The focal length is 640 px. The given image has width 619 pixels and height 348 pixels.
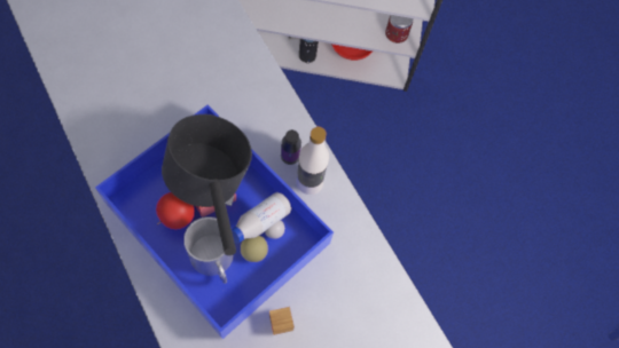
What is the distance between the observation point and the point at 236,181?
1.26 meters

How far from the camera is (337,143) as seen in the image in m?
2.29

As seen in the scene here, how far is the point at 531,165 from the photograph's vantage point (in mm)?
2311

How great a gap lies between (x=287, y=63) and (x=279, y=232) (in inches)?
47.64

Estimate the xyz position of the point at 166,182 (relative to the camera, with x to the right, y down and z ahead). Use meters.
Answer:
(-0.288, 0.018, 1.276)

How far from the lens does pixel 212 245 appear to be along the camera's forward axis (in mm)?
1335

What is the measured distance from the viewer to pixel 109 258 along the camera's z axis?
2.06m

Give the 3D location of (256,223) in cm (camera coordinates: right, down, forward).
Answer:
(-10.5, 9.8, 123.7)

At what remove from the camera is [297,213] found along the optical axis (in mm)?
1383

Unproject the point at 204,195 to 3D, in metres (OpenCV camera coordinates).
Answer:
(-0.207, 0.042, 1.249)

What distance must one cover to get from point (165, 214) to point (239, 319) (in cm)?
26.0

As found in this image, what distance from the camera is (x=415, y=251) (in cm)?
214.5

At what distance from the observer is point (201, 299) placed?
4.234ft

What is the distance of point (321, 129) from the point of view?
121.3 cm
